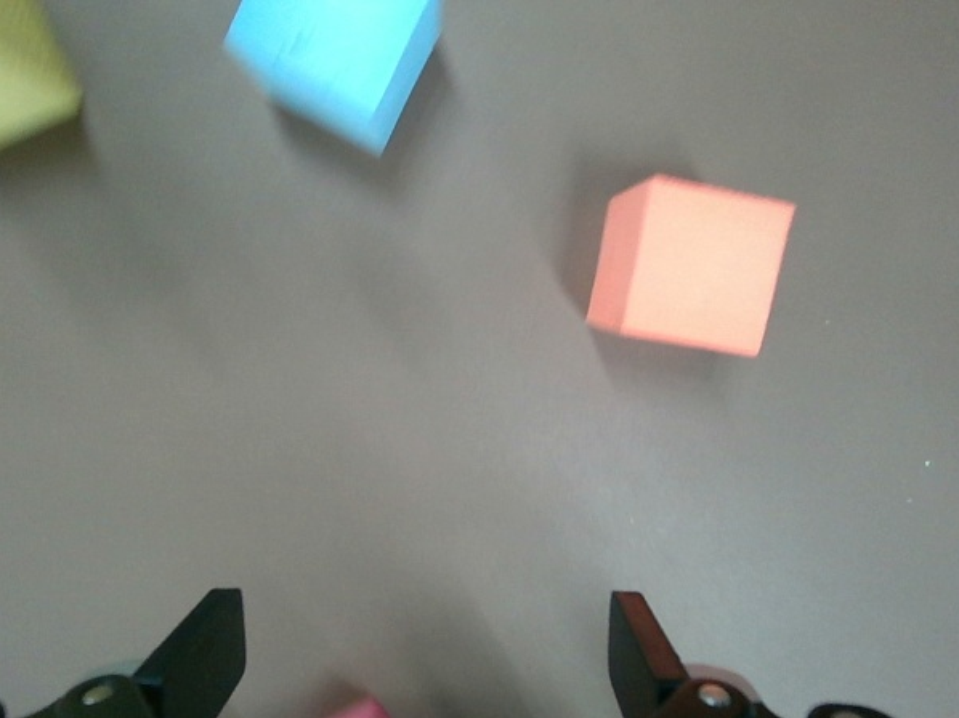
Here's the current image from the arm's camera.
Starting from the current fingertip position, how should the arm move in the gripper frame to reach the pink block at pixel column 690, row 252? 0.10 m right, 0.11 m up, 0.09 m forward
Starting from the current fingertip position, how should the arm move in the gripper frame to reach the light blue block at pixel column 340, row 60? 0.04 m left, 0.18 m up, 0.08 m forward
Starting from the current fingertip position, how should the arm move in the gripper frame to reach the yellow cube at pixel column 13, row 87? 0.17 m left, 0.18 m up, 0.10 m forward
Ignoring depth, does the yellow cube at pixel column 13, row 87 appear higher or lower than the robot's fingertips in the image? higher
